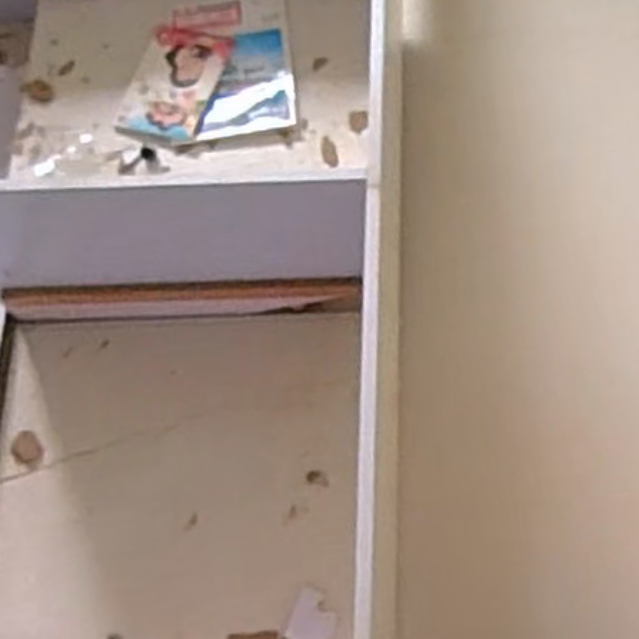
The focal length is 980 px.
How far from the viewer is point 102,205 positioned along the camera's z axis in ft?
4.881

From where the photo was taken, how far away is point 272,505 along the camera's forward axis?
55.42 inches

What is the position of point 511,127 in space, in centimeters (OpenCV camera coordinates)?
(31.7, -31.8, 158.8)

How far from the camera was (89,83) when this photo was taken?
62.49 inches

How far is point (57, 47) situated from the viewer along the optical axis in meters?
1.620

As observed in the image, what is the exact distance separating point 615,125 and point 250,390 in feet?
2.345

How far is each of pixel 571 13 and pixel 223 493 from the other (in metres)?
0.954

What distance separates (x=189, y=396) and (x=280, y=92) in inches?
18.83

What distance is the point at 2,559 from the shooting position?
56.27 inches

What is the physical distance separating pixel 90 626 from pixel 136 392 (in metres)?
0.327

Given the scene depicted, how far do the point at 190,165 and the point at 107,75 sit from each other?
0.225 meters

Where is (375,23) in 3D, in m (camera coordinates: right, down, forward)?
(0.069, -0.366, 1.198)

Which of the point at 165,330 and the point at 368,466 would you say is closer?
the point at 368,466

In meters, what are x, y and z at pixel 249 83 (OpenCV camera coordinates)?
(-0.106, -0.365, 1.523)

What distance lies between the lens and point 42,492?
4.780 ft

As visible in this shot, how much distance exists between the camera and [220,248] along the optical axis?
152.3cm

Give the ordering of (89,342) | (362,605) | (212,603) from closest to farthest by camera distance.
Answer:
(362,605) → (212,603) → (89,342)

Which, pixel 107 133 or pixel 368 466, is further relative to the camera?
pixel 107 133

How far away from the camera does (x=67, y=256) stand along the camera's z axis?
1502 mm

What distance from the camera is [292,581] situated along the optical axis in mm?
1367

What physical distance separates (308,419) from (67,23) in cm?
76.1

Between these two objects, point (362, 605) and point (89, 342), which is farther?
point (89, 342)

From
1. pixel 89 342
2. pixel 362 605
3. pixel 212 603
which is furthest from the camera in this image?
pixel 89 342
